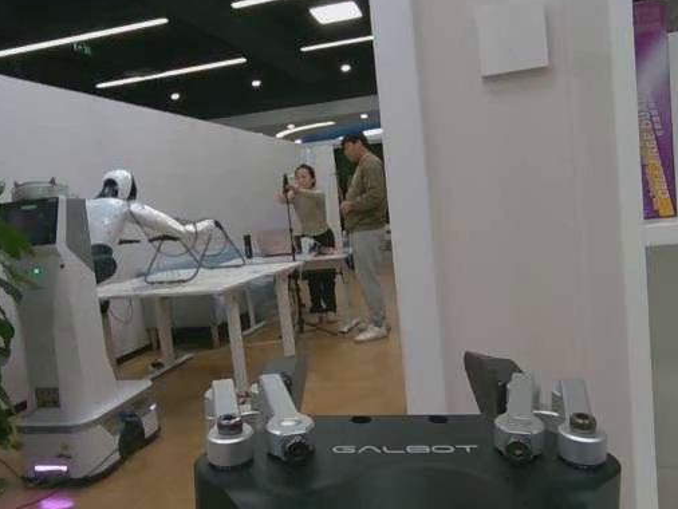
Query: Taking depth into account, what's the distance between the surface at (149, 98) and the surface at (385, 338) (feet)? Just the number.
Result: 14.0
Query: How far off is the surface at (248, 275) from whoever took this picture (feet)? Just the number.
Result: 10.5
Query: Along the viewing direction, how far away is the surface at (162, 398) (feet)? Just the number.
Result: 10.6
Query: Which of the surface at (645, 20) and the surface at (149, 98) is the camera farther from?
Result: surface at (149, 98)
